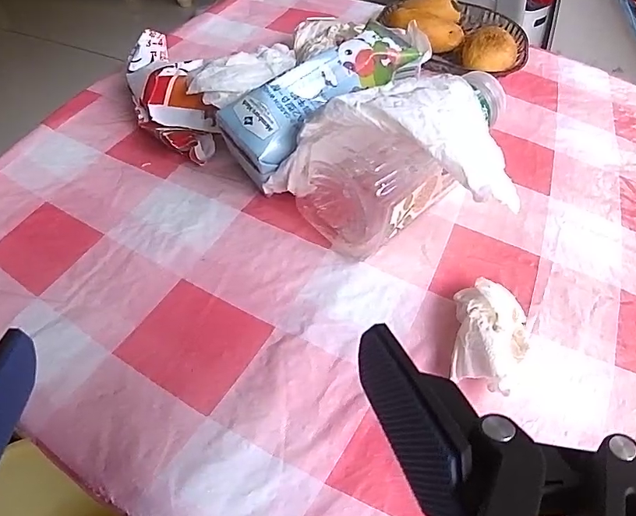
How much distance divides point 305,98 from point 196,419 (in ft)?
0.58

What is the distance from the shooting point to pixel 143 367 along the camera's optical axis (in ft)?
0.66

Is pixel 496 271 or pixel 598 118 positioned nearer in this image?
pixel 496 271

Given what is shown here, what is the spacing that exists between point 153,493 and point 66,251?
0.14m

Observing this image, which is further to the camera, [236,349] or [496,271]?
[496,271]

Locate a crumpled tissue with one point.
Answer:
(485, 324)

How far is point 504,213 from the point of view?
278 millimetres

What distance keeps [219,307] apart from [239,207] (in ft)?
0.23

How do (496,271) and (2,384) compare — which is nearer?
(2,384)

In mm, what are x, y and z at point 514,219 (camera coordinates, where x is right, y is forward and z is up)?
(121, 275, 20)

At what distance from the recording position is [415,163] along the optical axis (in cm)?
21.9

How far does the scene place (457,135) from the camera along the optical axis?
0.715 ft

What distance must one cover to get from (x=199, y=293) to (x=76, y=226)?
0.297 ft

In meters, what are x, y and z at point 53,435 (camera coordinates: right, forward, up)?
(-0.109, 0.175, -0.081)

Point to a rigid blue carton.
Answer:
(298, 107)

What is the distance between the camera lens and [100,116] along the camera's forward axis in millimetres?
325

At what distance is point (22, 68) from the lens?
125.5 centimetres

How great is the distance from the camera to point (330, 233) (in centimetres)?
25.7

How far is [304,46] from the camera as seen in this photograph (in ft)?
1.18
